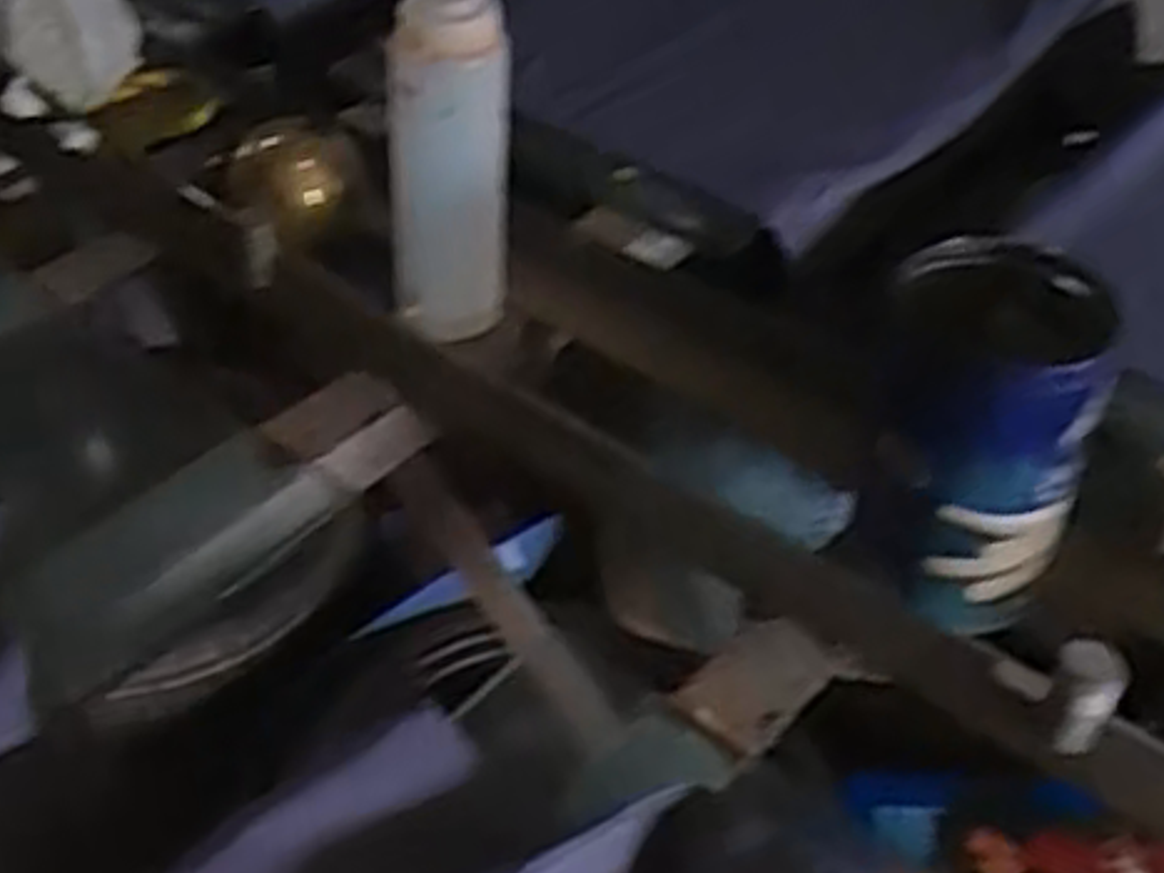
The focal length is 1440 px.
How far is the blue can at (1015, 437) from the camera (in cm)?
73.6
